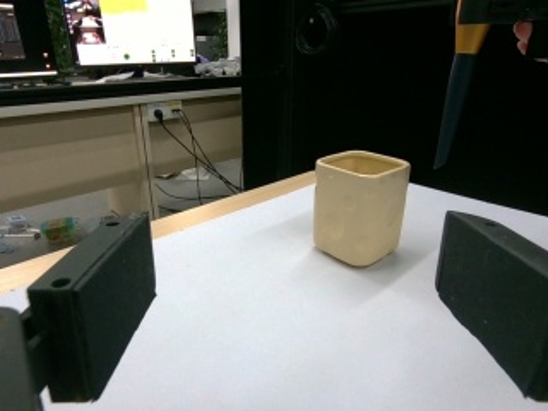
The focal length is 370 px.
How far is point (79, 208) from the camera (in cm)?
210.0
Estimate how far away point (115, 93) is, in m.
1.161
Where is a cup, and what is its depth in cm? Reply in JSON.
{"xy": [362, 177], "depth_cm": 36.8}
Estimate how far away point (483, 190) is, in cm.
110.8
